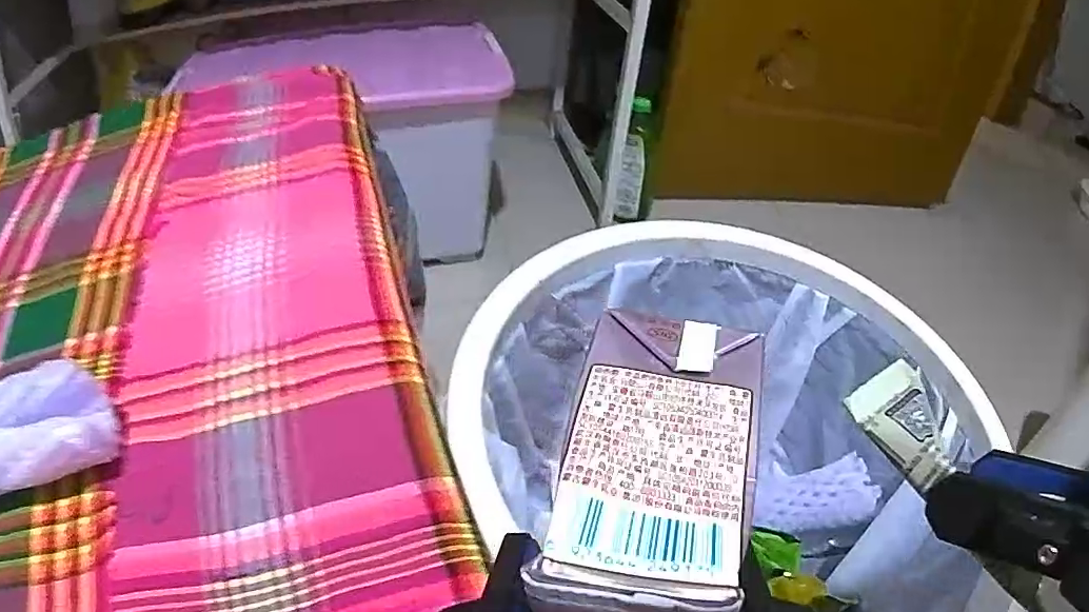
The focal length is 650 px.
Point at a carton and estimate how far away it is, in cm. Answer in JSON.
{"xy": [654, 478], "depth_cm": 10.9}
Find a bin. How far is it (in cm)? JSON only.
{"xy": [966, 389], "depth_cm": 28.2}
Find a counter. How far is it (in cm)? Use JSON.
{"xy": [238, 383], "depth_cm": 17.8}
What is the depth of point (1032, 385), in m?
1.077
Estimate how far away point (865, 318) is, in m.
0.321
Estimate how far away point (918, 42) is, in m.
1.119
